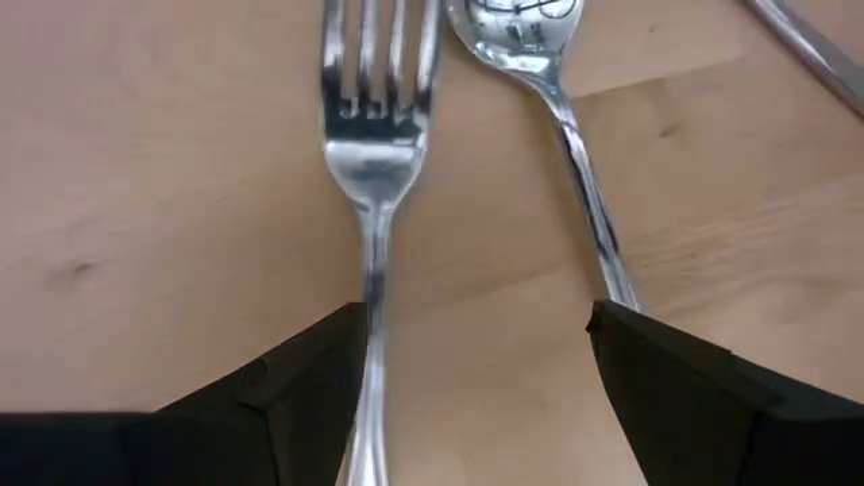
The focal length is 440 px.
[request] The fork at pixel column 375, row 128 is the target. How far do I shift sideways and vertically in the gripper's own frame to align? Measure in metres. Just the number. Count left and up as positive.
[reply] 0.025, 0.046
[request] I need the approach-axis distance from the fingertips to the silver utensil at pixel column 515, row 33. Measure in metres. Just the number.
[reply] 0.023
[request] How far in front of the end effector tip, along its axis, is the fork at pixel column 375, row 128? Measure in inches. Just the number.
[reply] 0.6
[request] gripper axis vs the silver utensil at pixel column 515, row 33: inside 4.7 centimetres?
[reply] nope
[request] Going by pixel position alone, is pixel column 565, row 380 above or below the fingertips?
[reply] below
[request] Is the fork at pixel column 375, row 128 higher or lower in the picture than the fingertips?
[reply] higher
